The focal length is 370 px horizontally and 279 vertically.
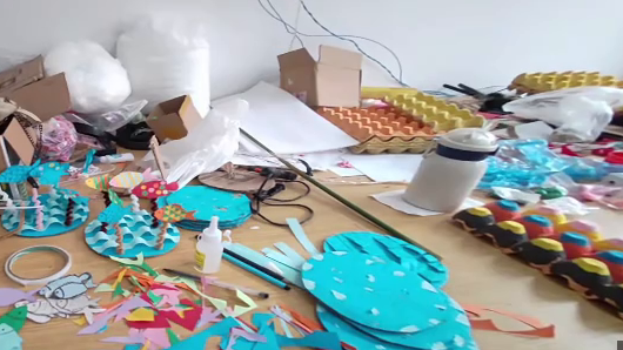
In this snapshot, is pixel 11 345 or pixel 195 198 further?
pixel 195 198

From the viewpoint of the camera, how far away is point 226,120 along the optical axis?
729 millimetres

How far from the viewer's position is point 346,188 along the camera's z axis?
835 millimetres

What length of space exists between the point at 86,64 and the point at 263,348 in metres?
0.866

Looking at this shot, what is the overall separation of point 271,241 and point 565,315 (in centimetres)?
32.7

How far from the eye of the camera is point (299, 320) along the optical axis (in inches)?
17.96

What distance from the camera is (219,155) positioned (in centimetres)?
75.0

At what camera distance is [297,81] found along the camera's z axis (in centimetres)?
120.6

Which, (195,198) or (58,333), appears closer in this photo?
(58,333)

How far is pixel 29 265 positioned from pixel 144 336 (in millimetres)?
205

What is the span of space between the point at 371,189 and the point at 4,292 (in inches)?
27.57

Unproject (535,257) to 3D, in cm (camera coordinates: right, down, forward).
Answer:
(27.4, 15.0, 70.3)

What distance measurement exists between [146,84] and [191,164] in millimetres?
437

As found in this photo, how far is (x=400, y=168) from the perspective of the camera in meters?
1.005

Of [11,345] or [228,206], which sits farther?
[228,206]

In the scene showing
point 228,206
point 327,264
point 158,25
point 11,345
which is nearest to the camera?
point 11,345

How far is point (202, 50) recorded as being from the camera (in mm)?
963

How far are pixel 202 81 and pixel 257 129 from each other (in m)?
0.251

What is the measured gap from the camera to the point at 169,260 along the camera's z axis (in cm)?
48.9

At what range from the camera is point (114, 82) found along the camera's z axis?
0.832m

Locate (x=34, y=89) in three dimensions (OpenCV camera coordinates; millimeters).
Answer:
(-586, -268, 682)

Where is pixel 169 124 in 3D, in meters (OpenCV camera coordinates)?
(-0.298, -0.158, 0.820)

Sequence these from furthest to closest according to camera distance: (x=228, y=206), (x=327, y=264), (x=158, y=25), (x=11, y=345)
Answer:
(x=158, y=25) > (x=228, y=206) > (x=327, y=264) > (x=11, y=345)
